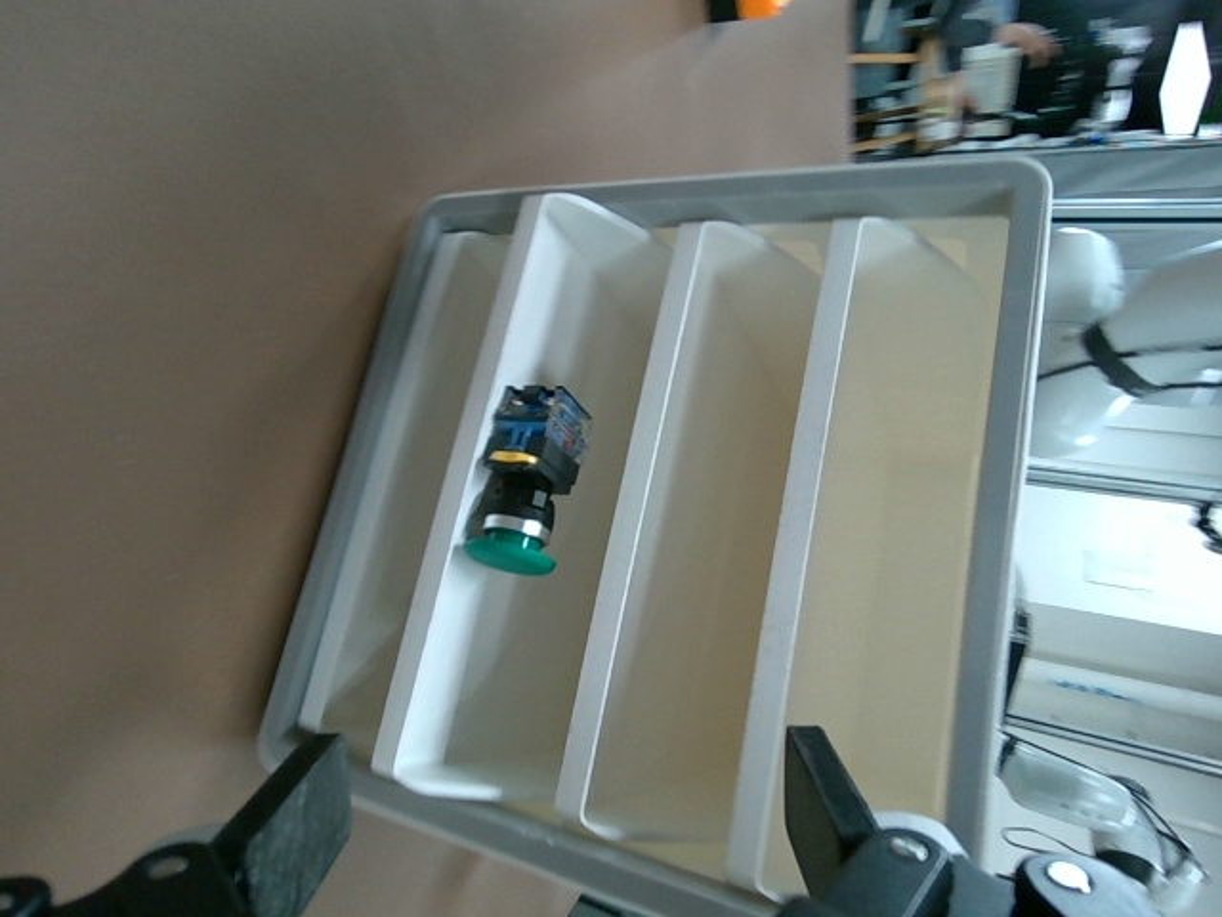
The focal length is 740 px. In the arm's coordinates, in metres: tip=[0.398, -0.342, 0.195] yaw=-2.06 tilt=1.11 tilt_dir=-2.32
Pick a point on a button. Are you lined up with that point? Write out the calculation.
Button: at (524, 482)
Where the gripper would land if it went straight down: (57, 572)
Offset right in the picture: about 0.130 m
Offset up in the picture: about 0.006 m
Picture right, in the arm's axes = (cos(yaw), sin(yaw)) = (cos(-2.06), sin(-2.06)) = (-0.470, -0.883)
Picture up, in the arm's axes = (-sin(yaw), cos(yaw)) = (0.883, -0.470)
Move = offset right * picture right + offset up * picture up = 0.130 * (-0.470, -0.883) + 0.006 * (0.883, -0.470) = (-0.056, -0.118) m
New position = tip + move = (0.398, -0.342) + (-0.056, -0.118) = (0.342, -0.460) m
Length of the move = sqrt((-0.056)^2 + (-0.118)^2) = 0.131 m
Lined up (within 0.02 m)? 0.131 >= 0.02, so no
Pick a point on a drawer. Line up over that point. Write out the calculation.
Drawer: at (631, 593)
Where the gripper would land if it went straight down: (57, 572)
Offset right in the picture: about 0.121 m
Offset up in the picture: about -0.031 m
Picture right, in the arm's axes = (cos(yaw), sin(yaw)) = (cos(-2.06), sin(-2.06)) = (-0.470, -0.883)
Picture up, in the arm's axes = (-sin(yaw), cos(yaw)) = (0.883, -0.470)
Move = offset right * picture right + offset up * picture up = 0.121 * (-0.470, -0.883) + (-0.031) * (0.883, -0.470) = (-0.084, -0.092) m
New position = tip + move = (0.398, -0.342) + (-0.084, -0.092) = (0.314, -0.434) m
Length of the move = sqrt((-0.084)^2 + (-0.092)^2) = 0.125 m
Lined up before moving (within 0.02 m)? 0.125 >= 0.02, so no
